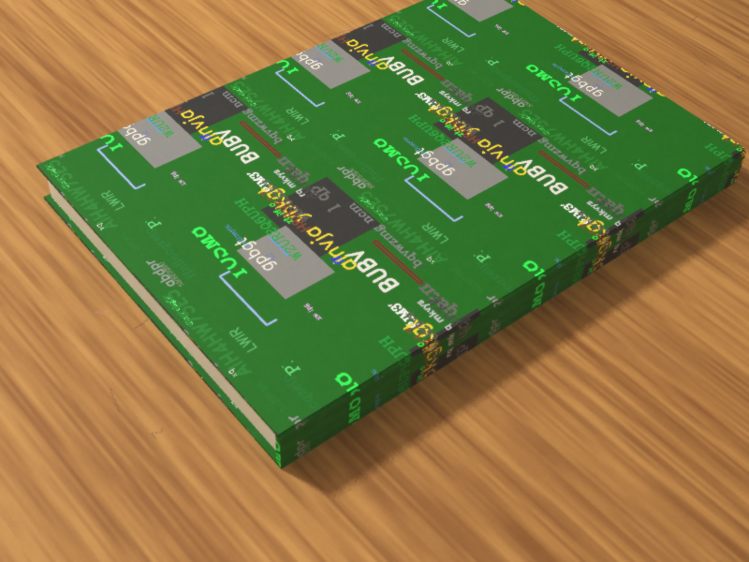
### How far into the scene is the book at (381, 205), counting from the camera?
0.339 m

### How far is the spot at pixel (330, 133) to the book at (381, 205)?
0.038 m

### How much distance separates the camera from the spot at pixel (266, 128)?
0.362 m

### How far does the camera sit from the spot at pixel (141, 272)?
0.316 m

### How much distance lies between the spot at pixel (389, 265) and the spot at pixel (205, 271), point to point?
0.053 m

